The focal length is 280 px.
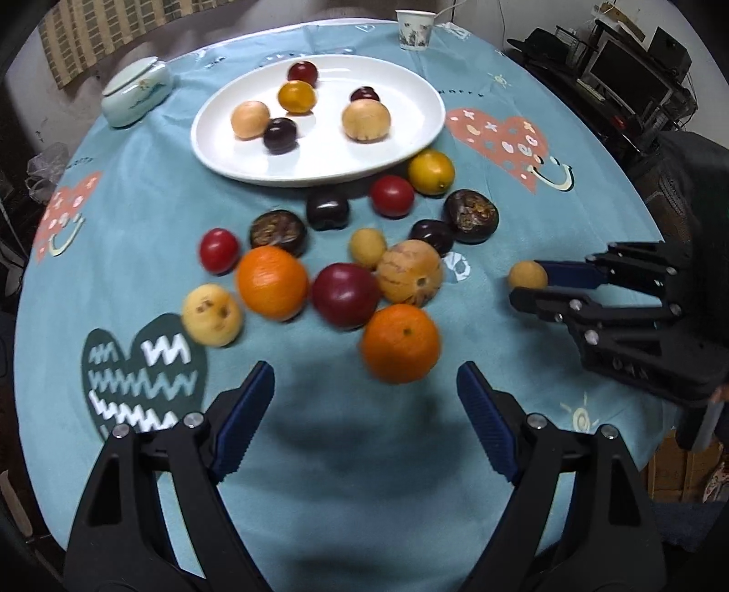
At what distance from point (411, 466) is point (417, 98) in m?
0.335

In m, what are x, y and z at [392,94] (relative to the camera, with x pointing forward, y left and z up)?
(0.267, -0.033, 0.226)

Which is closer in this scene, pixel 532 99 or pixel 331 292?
pixel 331 292

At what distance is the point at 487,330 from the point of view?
0.177 m

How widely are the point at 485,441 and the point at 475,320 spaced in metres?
0.111

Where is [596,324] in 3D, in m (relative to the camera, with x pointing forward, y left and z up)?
(0.101, -0.113, -0.017)

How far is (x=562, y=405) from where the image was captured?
0.506 feet

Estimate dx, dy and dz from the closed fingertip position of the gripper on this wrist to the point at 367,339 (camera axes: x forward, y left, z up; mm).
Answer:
(16, -2, 8)

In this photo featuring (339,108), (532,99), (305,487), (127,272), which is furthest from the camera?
(532,99)

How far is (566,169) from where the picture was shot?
0.842 feet

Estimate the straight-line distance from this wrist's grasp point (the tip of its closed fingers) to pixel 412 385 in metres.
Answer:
0.047

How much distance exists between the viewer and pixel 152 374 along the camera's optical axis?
14.7 cm

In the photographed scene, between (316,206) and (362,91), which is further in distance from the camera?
(362,91)

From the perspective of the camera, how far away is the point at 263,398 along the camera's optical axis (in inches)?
3.91

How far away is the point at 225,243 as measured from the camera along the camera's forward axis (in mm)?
170

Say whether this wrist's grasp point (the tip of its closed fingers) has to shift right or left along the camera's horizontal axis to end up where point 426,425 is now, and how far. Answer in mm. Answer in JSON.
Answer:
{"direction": "right", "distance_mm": 37}

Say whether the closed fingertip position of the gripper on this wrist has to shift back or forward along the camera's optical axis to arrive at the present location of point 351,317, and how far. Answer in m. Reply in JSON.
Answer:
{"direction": "forward", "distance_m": 0.021}

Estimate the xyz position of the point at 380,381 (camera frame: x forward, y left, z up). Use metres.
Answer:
(0.160, -0.010, -0.055)

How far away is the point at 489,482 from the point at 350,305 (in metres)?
0.145

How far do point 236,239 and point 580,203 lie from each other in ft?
1.133

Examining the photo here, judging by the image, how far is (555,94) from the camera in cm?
69.4

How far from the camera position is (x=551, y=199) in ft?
0.769

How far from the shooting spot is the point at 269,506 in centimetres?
12.3

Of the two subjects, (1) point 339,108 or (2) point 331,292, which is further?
(1) point 339,108

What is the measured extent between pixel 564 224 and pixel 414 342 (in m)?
0.216

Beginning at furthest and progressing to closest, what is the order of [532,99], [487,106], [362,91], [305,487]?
1. [532,99]
2. [487,106]
3. [362,91]
4. [305,487]

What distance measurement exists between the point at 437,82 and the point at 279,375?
409mm
